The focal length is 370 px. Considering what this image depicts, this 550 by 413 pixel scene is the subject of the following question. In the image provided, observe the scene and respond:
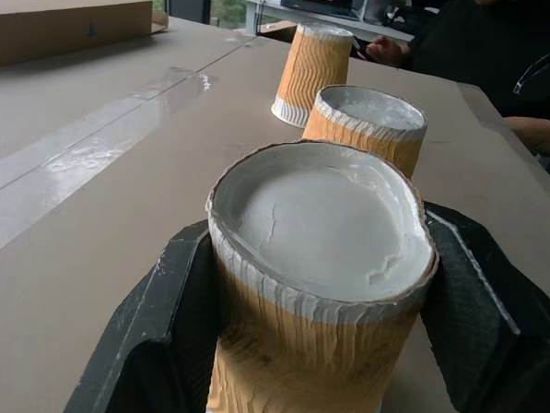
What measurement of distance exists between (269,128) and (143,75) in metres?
0.166

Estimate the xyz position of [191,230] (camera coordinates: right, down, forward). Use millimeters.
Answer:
(-20, 6, 89)

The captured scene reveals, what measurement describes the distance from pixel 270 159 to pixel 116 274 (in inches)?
4.43

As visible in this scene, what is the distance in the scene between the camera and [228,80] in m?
0.421

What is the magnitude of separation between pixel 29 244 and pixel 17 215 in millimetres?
27

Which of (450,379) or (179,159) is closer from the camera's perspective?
(450,379)

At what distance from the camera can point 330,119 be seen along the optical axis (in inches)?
6.38

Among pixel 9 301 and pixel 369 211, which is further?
pixel 9 301

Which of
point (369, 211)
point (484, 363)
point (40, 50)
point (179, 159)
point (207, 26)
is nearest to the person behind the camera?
point (484, 363)

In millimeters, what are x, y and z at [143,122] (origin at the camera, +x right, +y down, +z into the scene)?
(-109, -70, 303)

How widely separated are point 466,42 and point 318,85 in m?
0.751

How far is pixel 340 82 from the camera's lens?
0.319 metres

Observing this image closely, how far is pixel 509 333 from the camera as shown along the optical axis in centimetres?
5.8

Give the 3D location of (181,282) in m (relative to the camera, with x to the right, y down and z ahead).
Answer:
(-0.017, 0.014, 0.069)

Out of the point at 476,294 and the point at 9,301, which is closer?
the point at 476,294

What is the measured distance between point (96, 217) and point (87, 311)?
0.065 metres

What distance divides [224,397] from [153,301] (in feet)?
0.135

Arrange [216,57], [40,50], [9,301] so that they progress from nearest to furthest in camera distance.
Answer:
1. [9,301]
2. [40,50]
3. [216,57]

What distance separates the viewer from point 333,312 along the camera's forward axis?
0.065 m

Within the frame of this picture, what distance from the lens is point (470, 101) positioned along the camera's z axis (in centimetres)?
52.9

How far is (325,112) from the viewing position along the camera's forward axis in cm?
16.5

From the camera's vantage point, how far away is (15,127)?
0.863 feet

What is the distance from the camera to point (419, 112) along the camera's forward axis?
0.558ft
